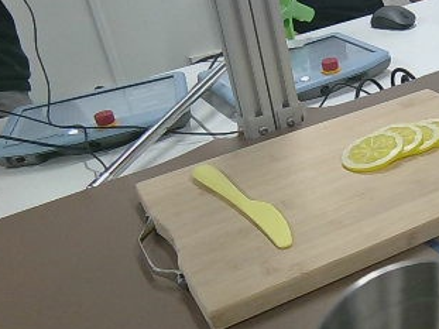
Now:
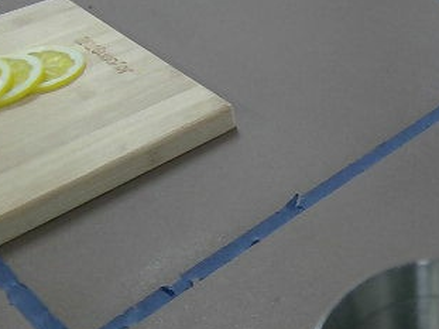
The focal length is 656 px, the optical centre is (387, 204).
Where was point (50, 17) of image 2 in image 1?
[425, 102]
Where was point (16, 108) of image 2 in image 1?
[426, 155]
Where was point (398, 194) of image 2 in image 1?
out of view
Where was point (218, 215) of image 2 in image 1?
out of view
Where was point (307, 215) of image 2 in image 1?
out of view
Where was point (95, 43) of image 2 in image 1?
out of view
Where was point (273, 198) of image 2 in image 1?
out of view
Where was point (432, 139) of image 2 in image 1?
out of view
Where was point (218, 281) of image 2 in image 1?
out of view
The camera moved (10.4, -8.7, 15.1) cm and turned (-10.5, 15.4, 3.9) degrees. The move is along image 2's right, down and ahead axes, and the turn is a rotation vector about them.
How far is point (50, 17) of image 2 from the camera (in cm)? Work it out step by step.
Match in image 1: (425, 102)
Lens distortion: small
Without the rotation = (425, 102) rotated by (10.5, -15.4, -3.9) degrees = (232, -27)
Parallax in x = 232 - 50 = 182 px
Pixels from centre = 232 - 387 = -155 px
Depth = (focal length * move right - pixels from centre * move ahead) / parallax = (656 * 10.4 - (-155) * 15.1) / 182 = (6822.4 - (-2340.5)) / 182 = 9162.9 / 182 = 50.3 cm
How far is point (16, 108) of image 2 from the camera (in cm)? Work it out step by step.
Match in image 1: (426, 155)
Lens distortion: small
Without the rotation = (426, 155) rotated by (10.5, -15.4, -3.9) degrees = (238, 31)
Parallax in x = 238 - 16 = 222 px
Pixels from centre = 238 - 387 = -149 px
Depth = (focal length * move right - pixels from centre * move ahead) / parallax = (656 * 10.4 - (-149) * 15.1) / 222 = (6822.4 - (-2249.9)) / 222 = 9072.3 / 222 = 40.9 cm
